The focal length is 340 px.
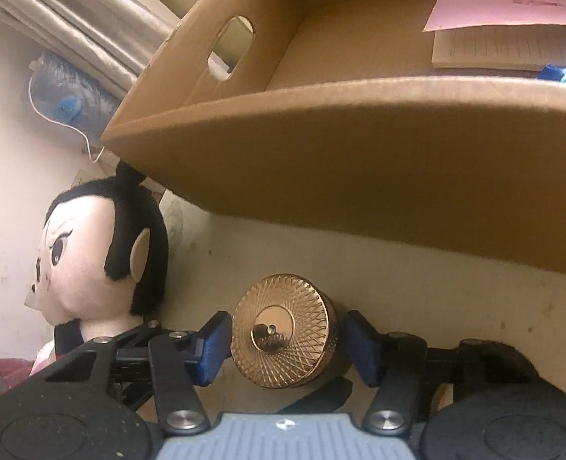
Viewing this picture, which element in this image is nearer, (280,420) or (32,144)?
(280,420)

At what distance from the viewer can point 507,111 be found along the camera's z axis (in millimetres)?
76

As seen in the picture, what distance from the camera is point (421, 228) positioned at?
0.575ft

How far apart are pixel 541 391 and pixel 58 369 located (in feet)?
0.397

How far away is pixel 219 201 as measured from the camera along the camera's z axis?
0.874 ft

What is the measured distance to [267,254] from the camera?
27.1 centimetres

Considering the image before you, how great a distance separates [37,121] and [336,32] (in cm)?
139.7

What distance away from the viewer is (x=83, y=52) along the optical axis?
891mm

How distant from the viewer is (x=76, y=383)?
62 mm

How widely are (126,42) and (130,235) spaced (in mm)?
1053

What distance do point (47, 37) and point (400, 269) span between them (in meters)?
1.224

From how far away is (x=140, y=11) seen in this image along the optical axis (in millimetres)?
897

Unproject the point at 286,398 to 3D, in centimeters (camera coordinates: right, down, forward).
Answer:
(0.2, 10.9, 20.4)

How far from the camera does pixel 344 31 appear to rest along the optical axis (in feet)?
1.014

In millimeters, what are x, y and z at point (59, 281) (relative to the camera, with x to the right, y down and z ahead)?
(-171, 37, 222)

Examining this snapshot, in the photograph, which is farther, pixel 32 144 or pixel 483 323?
pixel 32 144

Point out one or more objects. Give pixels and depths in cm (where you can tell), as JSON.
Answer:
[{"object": "pink sheet", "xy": [528, 8]}, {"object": "plush doll", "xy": [97, 255], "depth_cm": 22.8}, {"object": "lined notepad", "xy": [509, 52]}]
